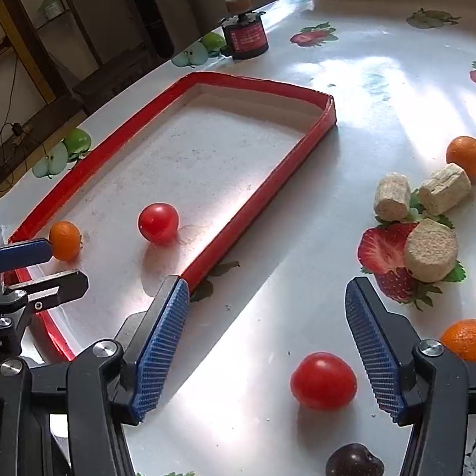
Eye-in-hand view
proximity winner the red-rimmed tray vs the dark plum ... the dark plum
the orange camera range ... 25.6cm
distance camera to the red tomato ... 24.5cm
